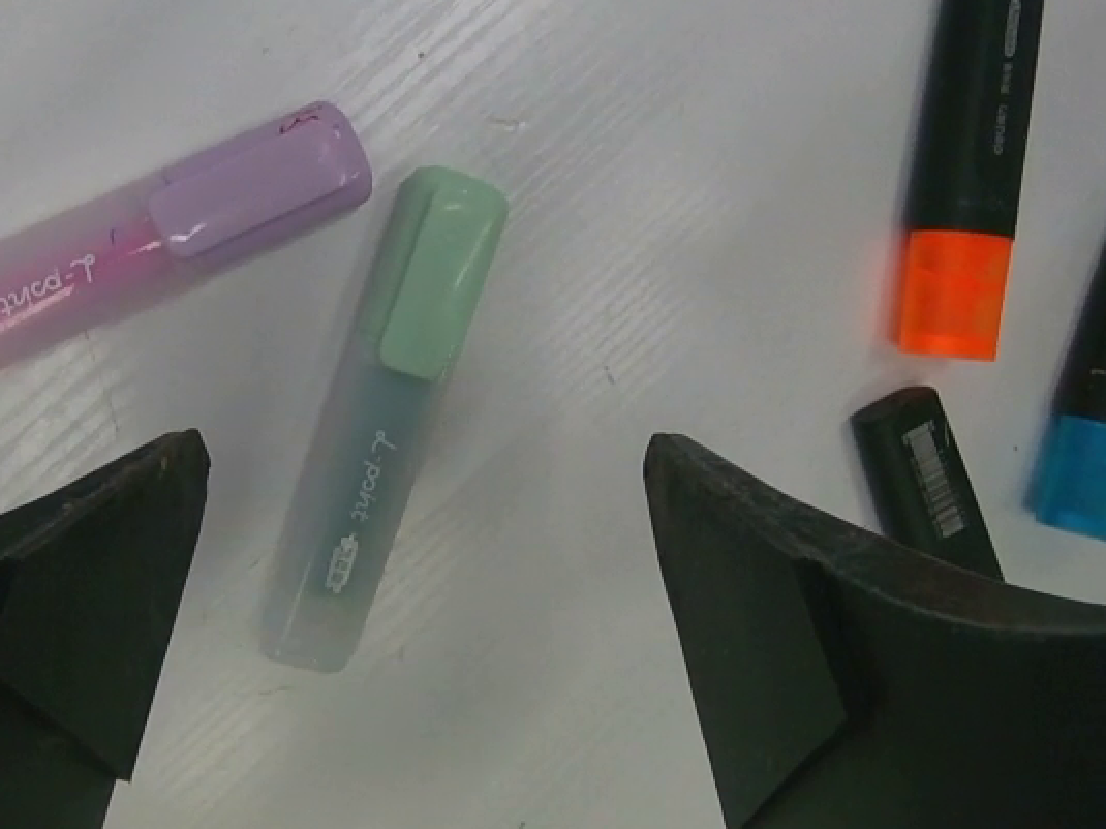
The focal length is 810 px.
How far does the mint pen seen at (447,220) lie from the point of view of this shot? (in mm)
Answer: approximately 174 millimeters
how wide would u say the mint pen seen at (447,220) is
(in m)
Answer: approximately 0.025 meters
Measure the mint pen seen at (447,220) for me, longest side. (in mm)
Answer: approximately 122 millimeters
